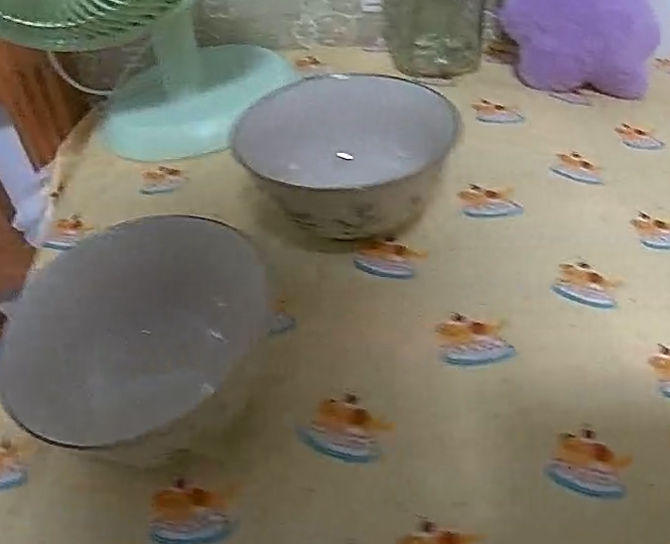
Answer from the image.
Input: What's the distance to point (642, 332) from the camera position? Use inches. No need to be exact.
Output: 12 in.
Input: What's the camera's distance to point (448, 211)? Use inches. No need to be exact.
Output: 15 in.
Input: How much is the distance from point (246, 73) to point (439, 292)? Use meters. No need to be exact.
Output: 0.28 m.
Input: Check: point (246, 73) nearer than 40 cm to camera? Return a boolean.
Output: False
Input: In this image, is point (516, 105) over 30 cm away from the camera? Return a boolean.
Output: True
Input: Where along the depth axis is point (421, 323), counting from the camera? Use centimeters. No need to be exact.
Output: 32 cm.
